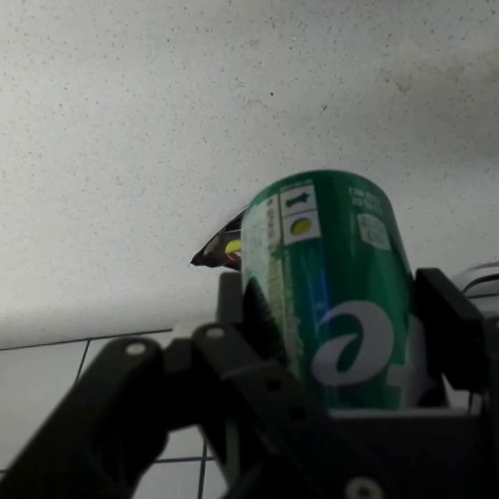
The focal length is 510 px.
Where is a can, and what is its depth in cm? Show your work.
Location: (330, 243)
Endpoints: (259, 290), (410, 290)
Apparent span = 410 - 259 = 151 px
Actual span ≈ 4.4 cm
Distance from the camera = focal length × actual span / apparent span = 510 × 4.4 / 151 = 14.9 cm
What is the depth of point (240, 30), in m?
0.468
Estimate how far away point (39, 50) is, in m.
0.488
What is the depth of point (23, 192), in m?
0.602
